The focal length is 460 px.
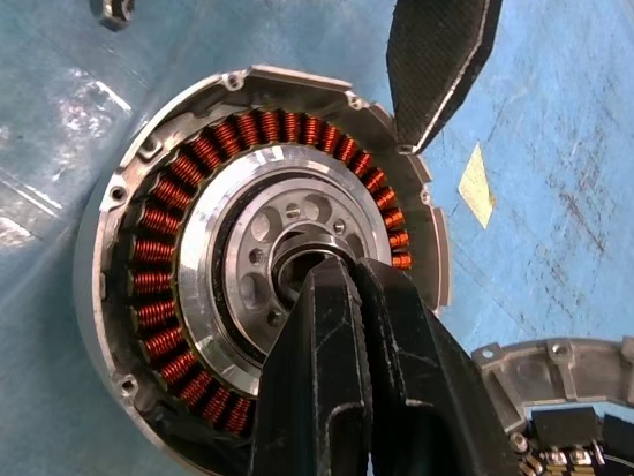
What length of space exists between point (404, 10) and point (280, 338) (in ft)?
0.288

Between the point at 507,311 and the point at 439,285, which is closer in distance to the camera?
the point at 439,285

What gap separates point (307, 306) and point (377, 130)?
5.9cm

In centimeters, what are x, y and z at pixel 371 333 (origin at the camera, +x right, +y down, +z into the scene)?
(0.9, 1.5, 7.4)

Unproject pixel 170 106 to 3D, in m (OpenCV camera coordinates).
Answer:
(-0.029, -0.026, 0.088)

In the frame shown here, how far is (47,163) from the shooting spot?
10.0 centimetres

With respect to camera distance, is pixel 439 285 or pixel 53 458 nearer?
pixel 53 458

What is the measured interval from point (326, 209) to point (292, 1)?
7.7cm

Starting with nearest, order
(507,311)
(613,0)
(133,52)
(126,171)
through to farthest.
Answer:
(126,171) < (133,52) < (507,311) < (613,0)

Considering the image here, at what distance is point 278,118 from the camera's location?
10.4 centimetres

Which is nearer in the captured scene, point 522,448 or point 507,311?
point 522,448

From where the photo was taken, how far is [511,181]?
0.694 ft

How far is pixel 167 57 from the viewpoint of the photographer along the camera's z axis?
4.59 inches

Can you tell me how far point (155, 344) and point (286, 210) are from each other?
4.0cm

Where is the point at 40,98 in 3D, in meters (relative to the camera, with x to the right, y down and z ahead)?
(-0.063, -0.032, 0.099)

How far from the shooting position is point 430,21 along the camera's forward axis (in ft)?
0.349

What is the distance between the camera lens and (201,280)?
0.304 ft

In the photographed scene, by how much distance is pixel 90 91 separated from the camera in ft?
0.345

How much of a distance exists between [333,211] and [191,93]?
0.139 feet

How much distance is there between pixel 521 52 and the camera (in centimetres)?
22.6

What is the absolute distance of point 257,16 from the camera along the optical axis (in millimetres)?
134

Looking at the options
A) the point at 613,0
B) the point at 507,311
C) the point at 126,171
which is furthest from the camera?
the point at 613,0

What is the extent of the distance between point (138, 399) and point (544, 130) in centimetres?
22.9
